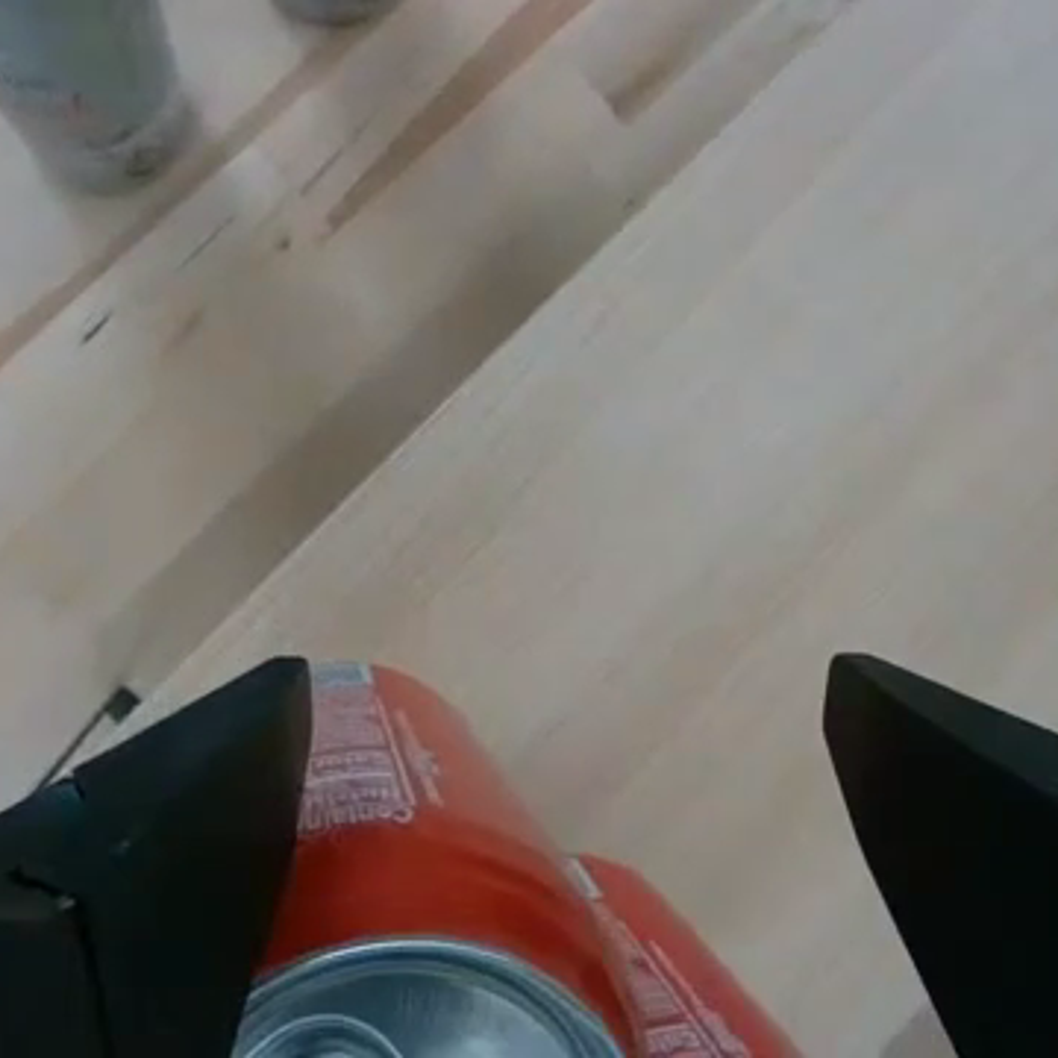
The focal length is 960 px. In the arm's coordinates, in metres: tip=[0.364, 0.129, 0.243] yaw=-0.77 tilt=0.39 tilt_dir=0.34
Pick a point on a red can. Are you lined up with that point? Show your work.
Red can: pixel (462, 938)
Where the gripper would land: (452, 620)
Error right in the image ~ -0.015 m
Error up in the image ~ -0.024 m
Image right, in the arm's axes = (cos(yaw), sin(yaw)) = (cos(-0.77), sin(-0.77)) = (0.718, -0.696)
Image up, in the arm's axes = (-sin(yaw), cos(yaw)) = (0.696, 0.718)
Move = error right * image right + error up * image up = -0.015 * (0.718, -0.696) + (-0.024) * (0.696, 0.718) = (-0.027, -0.007) m
Goal = tip + move = (0.364, 0.129) + (-0.027, -0.007) = (0.337, 0.122) m
Length of the move = sqrt((-0.027)**2 + (-0.007)**2) = 0.028 m
Lined up (within 0.02 m)? 0.028 >= 0.02, so no
